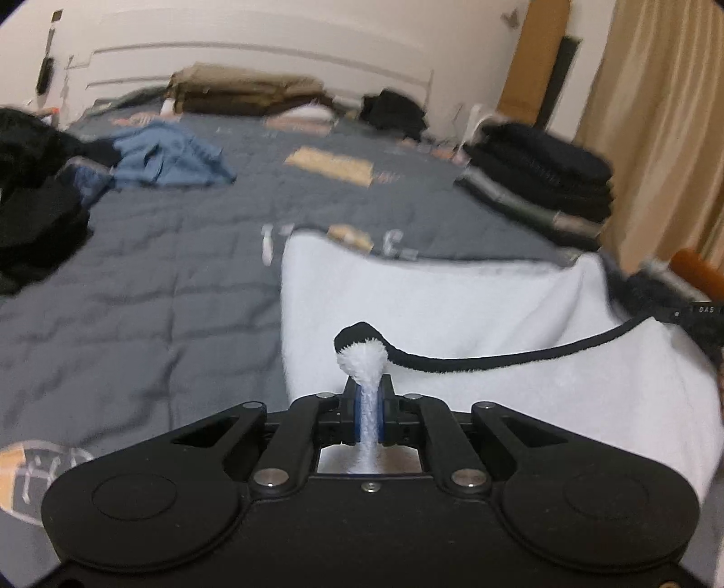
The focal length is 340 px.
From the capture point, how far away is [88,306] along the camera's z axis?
20.0cm

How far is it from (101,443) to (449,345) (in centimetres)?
25.3

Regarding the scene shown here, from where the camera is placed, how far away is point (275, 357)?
0.23 meters

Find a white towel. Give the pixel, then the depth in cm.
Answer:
[442, 299], 31.4 cm

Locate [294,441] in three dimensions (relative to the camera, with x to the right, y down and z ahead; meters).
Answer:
(-0.018, 0.034, 0.075)

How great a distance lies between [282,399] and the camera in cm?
20.2

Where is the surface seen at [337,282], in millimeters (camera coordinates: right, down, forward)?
(-29, -13, 286)

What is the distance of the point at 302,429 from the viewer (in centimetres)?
8.1

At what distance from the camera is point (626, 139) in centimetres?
112.3

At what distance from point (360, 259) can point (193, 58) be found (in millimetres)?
1443

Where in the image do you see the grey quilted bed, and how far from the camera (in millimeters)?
(149, 281), 250 millimeters

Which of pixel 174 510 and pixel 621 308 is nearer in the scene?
pixel 174 510

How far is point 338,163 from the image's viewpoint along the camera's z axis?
75.5cm

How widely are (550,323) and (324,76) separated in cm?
153.2

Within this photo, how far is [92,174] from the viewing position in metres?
0.31

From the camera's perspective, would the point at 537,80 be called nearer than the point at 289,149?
No

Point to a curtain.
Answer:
(660,118)

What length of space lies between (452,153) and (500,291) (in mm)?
1395

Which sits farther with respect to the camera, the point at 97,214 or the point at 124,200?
the point at 124,200

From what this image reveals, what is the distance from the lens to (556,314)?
0.33 m
